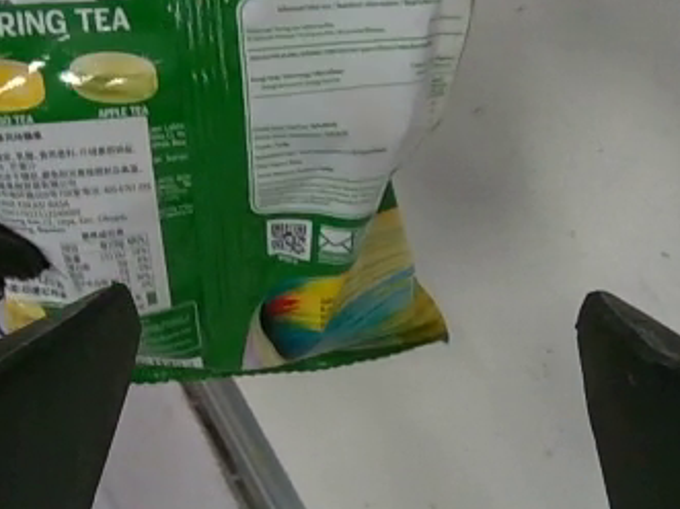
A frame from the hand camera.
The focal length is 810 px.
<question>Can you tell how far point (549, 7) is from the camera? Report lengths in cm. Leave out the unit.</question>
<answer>31.4</answer>
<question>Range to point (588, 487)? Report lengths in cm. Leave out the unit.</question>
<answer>31.3</answer>
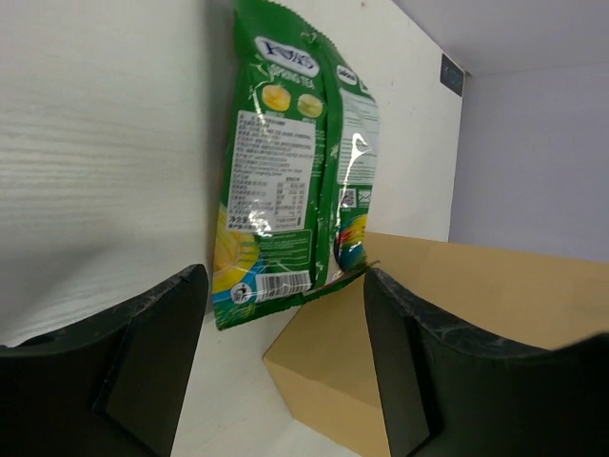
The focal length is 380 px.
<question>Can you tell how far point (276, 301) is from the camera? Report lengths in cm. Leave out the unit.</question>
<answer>22.1</answer>
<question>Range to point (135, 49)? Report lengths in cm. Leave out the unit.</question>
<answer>15.4</answer>
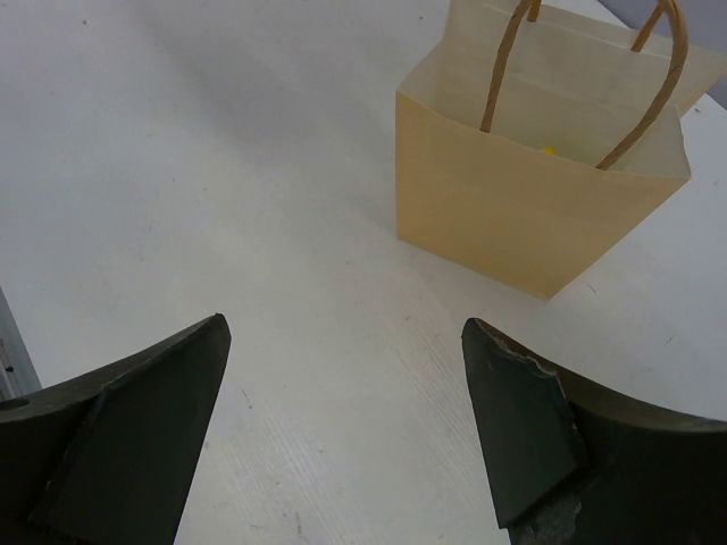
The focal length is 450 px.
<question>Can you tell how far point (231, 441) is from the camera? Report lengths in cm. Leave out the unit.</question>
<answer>37.9</answer>
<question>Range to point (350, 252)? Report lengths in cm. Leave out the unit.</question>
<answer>42.4</answer>
